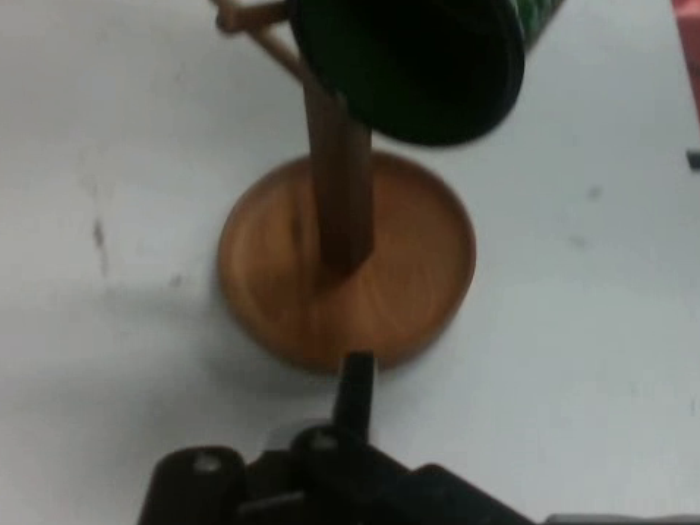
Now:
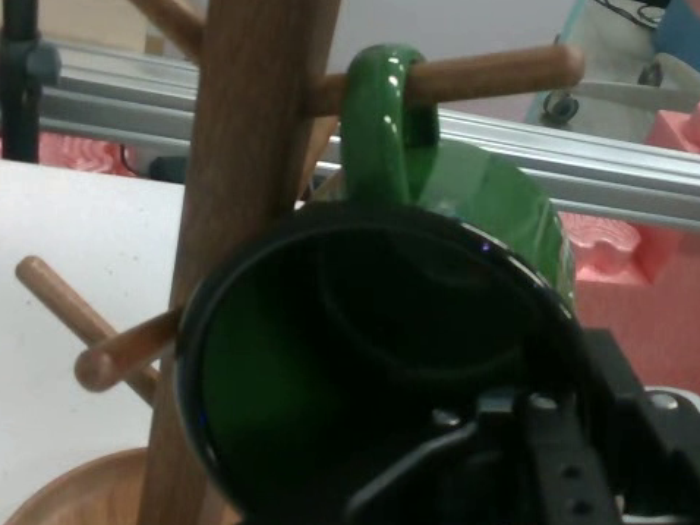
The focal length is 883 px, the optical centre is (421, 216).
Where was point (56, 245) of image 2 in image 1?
hidden
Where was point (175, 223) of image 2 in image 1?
out of view
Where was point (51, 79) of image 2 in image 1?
out of view
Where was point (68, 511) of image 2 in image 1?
[282, 188]
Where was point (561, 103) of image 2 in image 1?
out of view
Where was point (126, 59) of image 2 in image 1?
out of view
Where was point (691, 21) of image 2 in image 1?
out of view
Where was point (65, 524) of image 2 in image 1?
[281, 196]
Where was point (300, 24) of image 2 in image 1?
out of view
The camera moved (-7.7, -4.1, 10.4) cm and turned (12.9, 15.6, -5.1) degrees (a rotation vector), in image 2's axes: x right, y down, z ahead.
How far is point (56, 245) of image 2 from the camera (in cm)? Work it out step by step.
Same point in image 1: hidden, so can't triangulate
Estimated depth ≈ 53.2 cm
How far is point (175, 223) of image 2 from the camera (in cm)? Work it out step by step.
Same point in image 1: out of view, so can't triangulate
Estimated depth ≈ 57.3 cm
